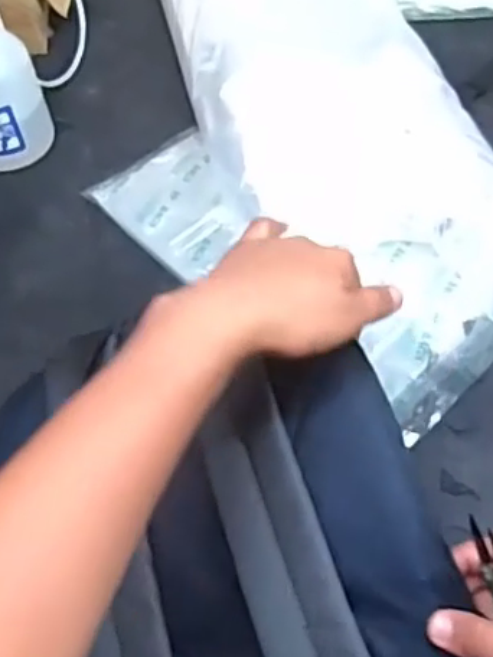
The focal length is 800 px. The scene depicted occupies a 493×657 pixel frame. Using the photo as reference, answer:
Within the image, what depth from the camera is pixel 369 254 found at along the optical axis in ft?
2.005

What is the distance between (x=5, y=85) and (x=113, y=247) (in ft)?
0.502

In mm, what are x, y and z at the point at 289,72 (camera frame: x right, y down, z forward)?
(38, -215, 676)

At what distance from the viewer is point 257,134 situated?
0.631 metres

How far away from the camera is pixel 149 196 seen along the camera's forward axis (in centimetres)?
67.7

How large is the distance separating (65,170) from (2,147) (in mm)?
52

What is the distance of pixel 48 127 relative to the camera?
719 millimetres

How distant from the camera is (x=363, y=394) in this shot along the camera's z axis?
0.432 meters

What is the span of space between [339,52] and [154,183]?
0.643ft

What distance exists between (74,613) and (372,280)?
0.373 metres

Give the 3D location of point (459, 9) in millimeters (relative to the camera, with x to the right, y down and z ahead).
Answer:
(218, -326, 800)

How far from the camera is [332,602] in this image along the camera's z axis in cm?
40.6

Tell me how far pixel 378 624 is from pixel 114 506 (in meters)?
0.170

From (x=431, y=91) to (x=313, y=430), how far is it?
351 mm

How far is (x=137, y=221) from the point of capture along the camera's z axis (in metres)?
0.665

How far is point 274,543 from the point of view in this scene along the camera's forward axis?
1.406 feet

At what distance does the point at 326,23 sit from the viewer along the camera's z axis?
0.718 metres

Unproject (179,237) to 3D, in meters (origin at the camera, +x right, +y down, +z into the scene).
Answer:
(-0.051, -0.073, 0.648)
